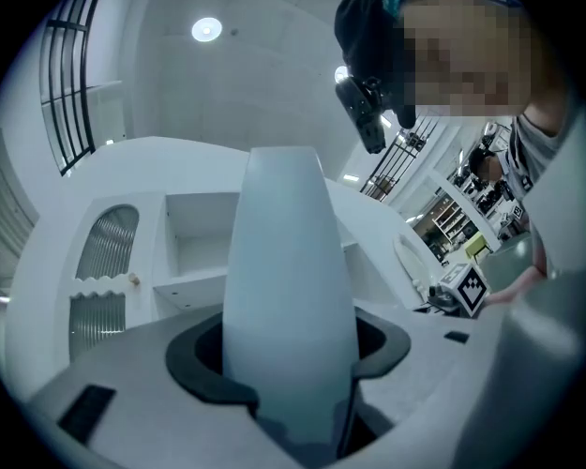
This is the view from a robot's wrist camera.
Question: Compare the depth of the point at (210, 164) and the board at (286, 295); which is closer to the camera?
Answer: The closer one is the board at (286, 295).

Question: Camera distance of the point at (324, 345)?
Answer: Somewhere near 5.7 cm.

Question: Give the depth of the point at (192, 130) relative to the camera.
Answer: Approximately 285.8 cm.

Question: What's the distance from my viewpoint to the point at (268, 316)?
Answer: I'd estimate 6.4 cm.

